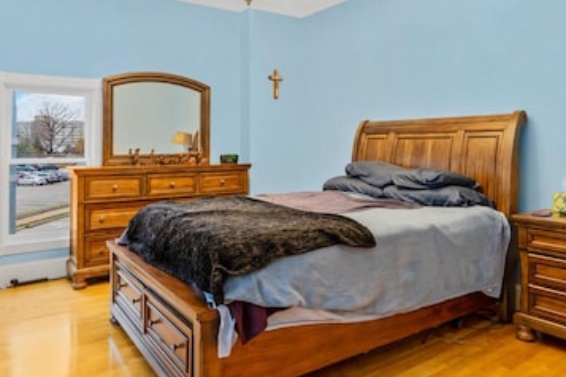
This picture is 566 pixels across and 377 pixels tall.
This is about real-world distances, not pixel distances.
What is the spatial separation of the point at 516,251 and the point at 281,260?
2.07 m

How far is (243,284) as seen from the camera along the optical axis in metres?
1.89

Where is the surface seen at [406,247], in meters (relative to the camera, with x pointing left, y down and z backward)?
(-0.67, 0.32, -2.44)

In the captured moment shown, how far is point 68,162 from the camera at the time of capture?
14.4 feet

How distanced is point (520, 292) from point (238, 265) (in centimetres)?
198

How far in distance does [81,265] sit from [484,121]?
11.3 ft

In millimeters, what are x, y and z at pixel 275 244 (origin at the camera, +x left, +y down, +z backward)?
(29, 240, -1974)

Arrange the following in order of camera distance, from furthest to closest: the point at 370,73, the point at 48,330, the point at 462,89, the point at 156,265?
1. the point at 370,73
2. the point at 462,89
3. the point at 48,330
4. the point at 156,265

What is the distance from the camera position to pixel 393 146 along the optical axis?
159 inches

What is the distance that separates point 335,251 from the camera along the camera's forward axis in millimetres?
2145

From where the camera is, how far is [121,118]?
4.56 metres

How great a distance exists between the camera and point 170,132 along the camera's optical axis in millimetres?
4859

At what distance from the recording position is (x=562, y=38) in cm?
301

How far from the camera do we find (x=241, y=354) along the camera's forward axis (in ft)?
6.48

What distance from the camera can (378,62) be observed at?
4428 millimetres

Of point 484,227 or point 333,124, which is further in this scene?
point 333,124

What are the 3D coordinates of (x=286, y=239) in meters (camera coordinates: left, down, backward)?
(-0.02, 0.23, -2.02)

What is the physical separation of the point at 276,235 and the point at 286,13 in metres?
3.97

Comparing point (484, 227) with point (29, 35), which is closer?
point (484, 227)

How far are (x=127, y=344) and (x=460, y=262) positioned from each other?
206 centimetres

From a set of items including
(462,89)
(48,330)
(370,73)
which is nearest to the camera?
(48,330)

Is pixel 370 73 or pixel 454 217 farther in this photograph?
pixel 370 73

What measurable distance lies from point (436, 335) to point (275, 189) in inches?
113
